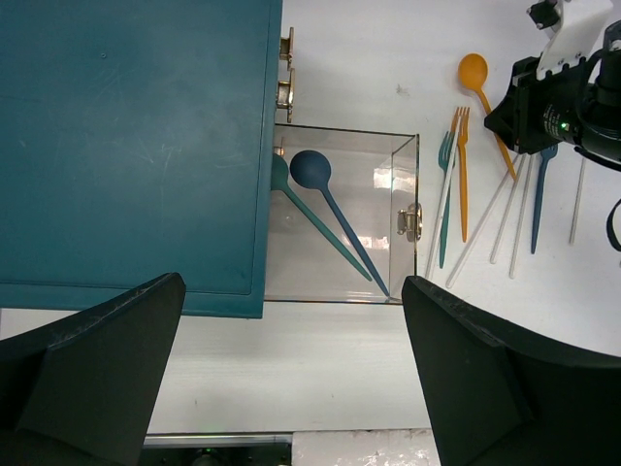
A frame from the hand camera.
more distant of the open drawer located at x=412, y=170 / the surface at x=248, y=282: The open drawer located at x=412, y=170.
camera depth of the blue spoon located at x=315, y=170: 384 mm.
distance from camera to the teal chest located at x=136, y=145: 242 mm.
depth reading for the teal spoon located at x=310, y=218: 397 mm.
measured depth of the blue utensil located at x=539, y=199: 510 mm.
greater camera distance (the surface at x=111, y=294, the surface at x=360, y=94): The surface at x=360, y=94.
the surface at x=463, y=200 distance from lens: 499 mm.
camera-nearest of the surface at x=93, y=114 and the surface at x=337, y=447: The surface at x=93, y=114.
